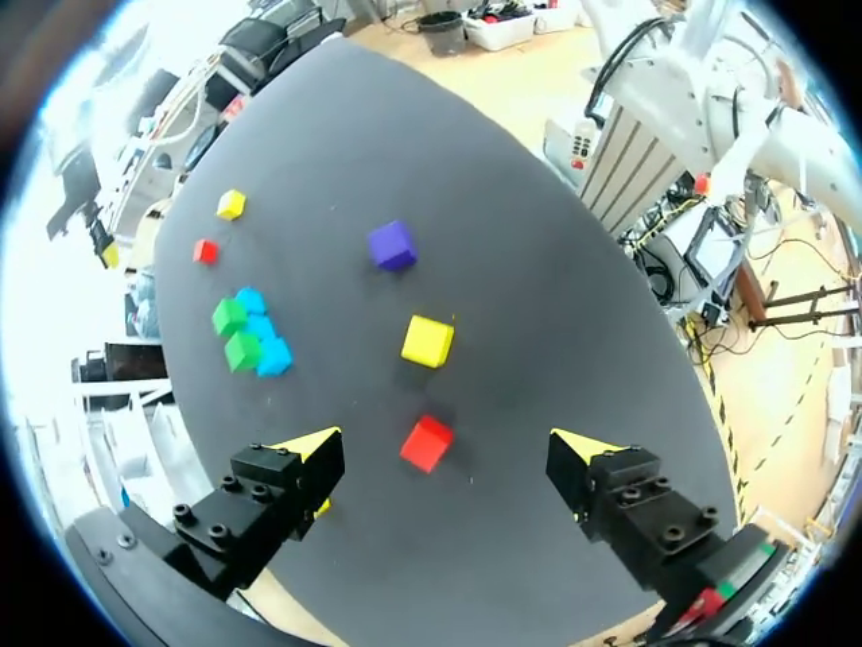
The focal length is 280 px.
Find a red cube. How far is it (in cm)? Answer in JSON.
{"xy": [426, 444], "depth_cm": 21.4}
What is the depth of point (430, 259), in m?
0.252
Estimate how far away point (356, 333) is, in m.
0.264
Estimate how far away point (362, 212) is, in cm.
27.0
